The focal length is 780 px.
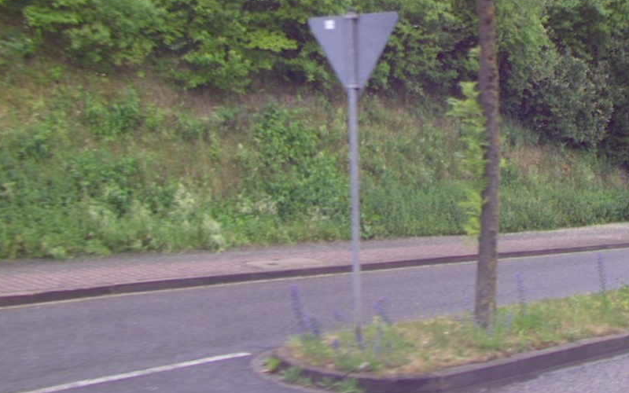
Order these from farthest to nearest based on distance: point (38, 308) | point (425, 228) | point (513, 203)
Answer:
point (513, 203) → point (425, 228) → point (38, 308)

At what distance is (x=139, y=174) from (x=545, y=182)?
12.0 metres

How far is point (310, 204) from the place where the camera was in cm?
1607

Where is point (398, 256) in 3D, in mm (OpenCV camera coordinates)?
(1414, 974, 13025)

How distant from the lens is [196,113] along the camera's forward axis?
1612 cm

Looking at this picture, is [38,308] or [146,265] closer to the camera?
[38,308]

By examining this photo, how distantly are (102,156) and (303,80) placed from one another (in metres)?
6.34

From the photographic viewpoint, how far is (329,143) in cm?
1800

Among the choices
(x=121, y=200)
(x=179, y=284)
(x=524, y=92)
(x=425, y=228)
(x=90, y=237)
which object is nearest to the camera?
(x=179, y=284)

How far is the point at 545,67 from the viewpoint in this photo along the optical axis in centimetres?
2245

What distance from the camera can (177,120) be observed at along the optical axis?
15.7 metres

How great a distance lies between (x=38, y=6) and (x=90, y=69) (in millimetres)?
1417

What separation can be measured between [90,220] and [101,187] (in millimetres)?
914

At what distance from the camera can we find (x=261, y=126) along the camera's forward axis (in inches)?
663

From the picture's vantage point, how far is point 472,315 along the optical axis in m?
7.87

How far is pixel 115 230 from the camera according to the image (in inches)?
516

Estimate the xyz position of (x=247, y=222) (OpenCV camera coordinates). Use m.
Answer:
(-1.26, 0.48, 15.06)

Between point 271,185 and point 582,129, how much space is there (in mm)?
12182

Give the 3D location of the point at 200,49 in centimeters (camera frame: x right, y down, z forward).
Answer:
(-237, -296, 1664)

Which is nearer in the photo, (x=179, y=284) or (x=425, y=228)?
(x=179, y=284)

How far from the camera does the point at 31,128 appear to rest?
539 inches

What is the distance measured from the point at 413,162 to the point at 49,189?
30.5 ft

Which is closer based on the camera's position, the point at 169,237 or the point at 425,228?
the point at 169,237
